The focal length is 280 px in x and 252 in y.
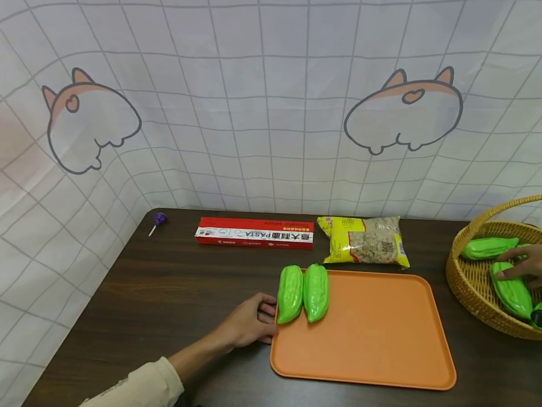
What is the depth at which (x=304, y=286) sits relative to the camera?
54.7 cm

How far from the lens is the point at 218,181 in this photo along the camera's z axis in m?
0.695

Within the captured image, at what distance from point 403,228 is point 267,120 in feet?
1.546

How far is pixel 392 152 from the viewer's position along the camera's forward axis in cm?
54.8

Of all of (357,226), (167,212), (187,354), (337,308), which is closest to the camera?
(187,354)

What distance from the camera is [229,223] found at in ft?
2.289

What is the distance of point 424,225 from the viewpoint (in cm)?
71.1

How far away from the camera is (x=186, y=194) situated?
2.525ft

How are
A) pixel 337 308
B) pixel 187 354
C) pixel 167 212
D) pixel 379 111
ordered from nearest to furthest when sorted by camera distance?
pixel 187 354 < pixel 379 111 < pixel 337 308 < pixel 167 212

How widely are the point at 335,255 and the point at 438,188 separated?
0.296m

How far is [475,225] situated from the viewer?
451 millimetres

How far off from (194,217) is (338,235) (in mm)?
398

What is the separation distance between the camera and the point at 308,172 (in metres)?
0.622

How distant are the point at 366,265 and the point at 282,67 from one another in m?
0.470

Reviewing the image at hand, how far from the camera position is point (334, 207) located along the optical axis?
0.712 m

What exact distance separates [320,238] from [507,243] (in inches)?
15.78

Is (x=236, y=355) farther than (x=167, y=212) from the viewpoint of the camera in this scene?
No

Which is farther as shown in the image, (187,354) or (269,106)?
(269,106)

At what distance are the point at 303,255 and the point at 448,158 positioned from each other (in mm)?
387

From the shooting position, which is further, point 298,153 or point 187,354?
point 298,153

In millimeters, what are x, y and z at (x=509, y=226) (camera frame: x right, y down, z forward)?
(522, 57, 579)

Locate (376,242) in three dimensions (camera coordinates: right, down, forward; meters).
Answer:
(0.229, 0.094, 0.597)

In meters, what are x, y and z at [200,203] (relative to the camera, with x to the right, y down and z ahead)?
(-0.190, -0.001, 0.783)
